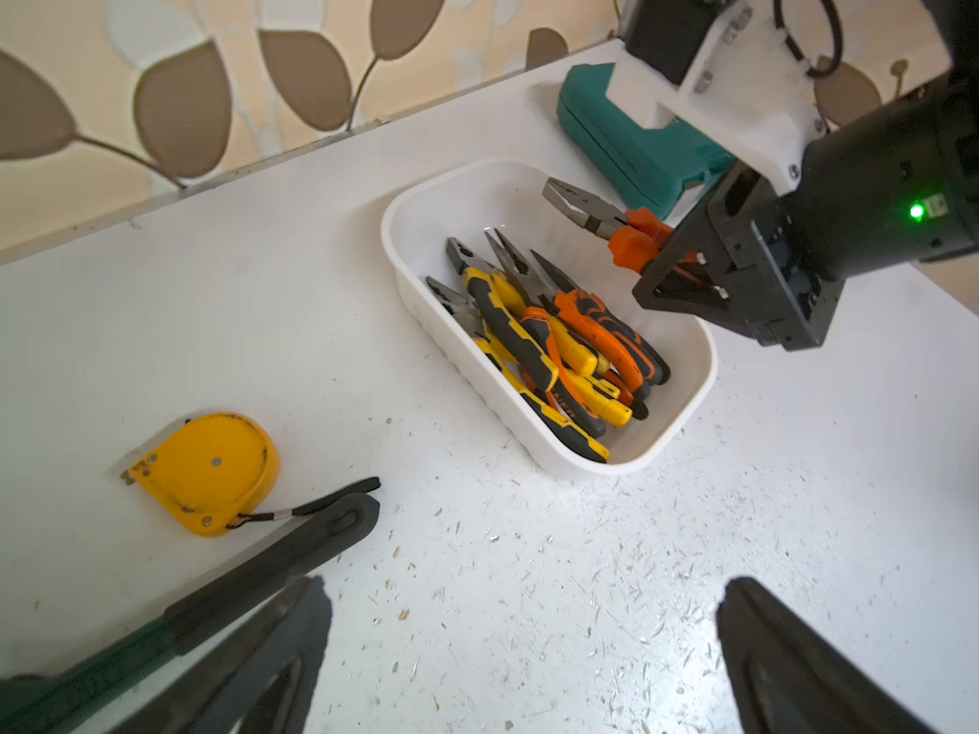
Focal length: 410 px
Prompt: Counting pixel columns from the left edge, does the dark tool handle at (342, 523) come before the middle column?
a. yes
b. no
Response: a.

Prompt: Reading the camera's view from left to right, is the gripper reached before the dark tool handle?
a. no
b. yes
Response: a.

